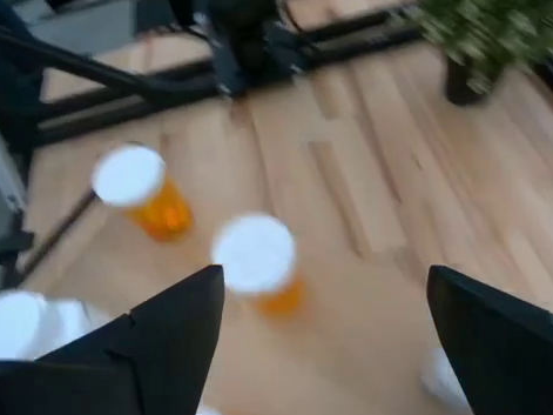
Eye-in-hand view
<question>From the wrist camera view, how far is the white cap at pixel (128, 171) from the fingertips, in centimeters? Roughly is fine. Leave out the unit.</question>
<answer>19</answer>
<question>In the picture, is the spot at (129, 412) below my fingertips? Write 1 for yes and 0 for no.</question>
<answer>1</answer>
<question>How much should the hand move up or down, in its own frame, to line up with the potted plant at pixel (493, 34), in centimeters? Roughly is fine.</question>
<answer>up: 9</answer>
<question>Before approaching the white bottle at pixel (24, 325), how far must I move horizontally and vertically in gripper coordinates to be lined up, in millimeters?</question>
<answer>left: 144 and down: 61</answer>
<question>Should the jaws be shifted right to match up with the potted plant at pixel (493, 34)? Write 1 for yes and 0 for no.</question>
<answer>1</answer>
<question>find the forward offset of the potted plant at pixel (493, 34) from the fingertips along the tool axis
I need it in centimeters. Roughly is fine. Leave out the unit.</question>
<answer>30</answer>
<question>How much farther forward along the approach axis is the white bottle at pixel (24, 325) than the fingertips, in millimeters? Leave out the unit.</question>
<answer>59</answer>
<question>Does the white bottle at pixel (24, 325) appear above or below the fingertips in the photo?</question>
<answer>below</answer>
